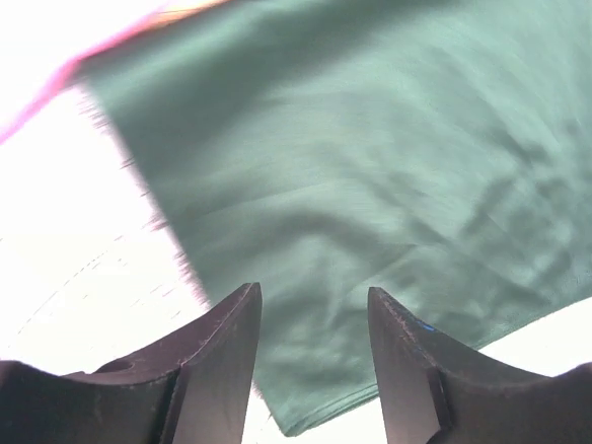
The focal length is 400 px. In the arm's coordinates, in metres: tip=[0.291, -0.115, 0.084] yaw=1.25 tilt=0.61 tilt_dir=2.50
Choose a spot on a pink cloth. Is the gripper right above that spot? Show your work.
Pink cloth: pixel (48, 37)
Spot straight below the gripper: (286, 242)
Gap right in the picture ≈ -0.097 m
Gap up in the picture ≈ 0.095 m
Picture right, in the arm's axes = (cos(yaw), sin(yaw)) = (cos(1.25), sin(1.25)) = (0.315, 0.949)
Picture up, in the arm's axes = (-sin(yaw), cos(yaw)) = (-0.949, 0.315)
Move = gap right · picture right + gap up · picture up = -0.097 · (0.315, 0.949) + 0.095 · (-0.949, 0.315) = (-0.121, -0.062) m
New position = tip + move = (0.291, -0.115) + (-0.121, -0.062) = (0.170, -0.177) m
Distance to move = √((-0.121)² + (-0.062)²) = 0.136 m
Lined up (within 0.02 m)? 0.136 ≥ 0.02, so no
